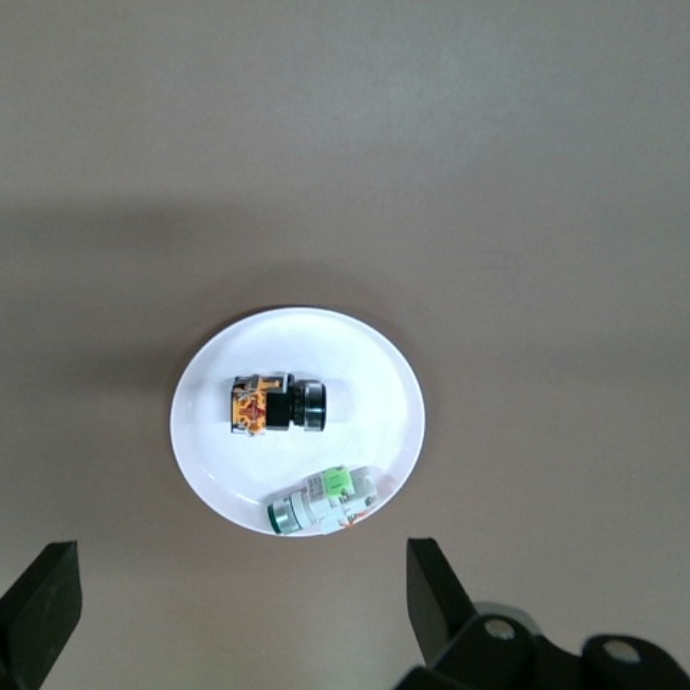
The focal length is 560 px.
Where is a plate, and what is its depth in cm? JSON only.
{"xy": [377, 416], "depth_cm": 41.8}
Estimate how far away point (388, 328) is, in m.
0.401
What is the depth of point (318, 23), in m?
0.336
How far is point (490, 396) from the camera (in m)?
0.420
